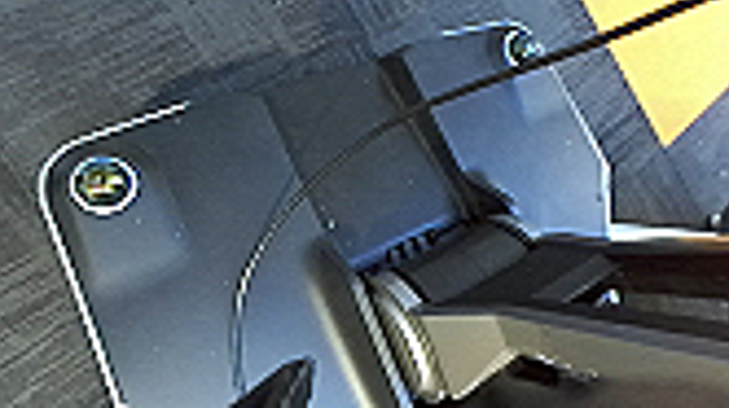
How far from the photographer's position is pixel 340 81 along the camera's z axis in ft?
1.70

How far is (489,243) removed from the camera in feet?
1.20

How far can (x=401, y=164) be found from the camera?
1.626 ft

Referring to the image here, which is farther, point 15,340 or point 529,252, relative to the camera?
point 15,340

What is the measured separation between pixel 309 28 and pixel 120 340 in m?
0.62

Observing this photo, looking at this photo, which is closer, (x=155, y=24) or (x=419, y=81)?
(x=419, y=81)

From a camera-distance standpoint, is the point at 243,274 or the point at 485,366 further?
the point at 243,274

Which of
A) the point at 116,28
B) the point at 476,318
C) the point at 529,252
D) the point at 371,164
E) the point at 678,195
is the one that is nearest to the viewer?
the point at 476,318

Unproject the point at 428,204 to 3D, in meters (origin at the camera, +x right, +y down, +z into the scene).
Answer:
(0.078, 0.000, 0.487)

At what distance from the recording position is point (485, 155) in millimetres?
508

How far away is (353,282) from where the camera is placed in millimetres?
381

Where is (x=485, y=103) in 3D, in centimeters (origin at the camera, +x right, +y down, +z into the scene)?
(16.1, -13.5, 53.1)

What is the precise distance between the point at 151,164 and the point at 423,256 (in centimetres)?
28.0

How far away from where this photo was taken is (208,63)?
0.68 m

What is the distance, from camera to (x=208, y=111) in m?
0.41

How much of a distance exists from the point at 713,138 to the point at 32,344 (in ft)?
5.77

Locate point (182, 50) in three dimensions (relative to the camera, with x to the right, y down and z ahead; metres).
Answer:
(-0.306, -0.258, 0.661)

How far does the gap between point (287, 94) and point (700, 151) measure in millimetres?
1334

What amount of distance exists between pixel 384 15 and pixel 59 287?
0.75m

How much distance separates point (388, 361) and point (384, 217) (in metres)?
0.17

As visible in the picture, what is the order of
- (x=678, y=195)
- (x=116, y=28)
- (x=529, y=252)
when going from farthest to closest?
(x=678, y=195), (x=116, y=28), (x=529, y=252)

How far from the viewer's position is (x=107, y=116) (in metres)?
0.61

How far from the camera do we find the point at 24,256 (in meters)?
0.54
